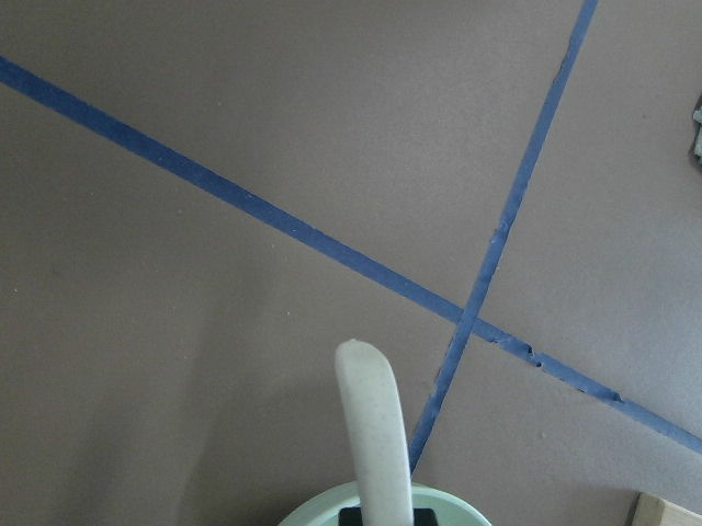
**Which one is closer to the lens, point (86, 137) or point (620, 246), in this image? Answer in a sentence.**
Measured from the camera, the closer of point (86, 137) and point (620, 246) is point (86, 137).

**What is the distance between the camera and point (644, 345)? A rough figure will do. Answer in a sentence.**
From where the picture was taken, point (644, 345) is about 35 centimetres away.

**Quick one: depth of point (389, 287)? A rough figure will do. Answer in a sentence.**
The camera sees point (389, 287) at a depth of 27 centimetres.

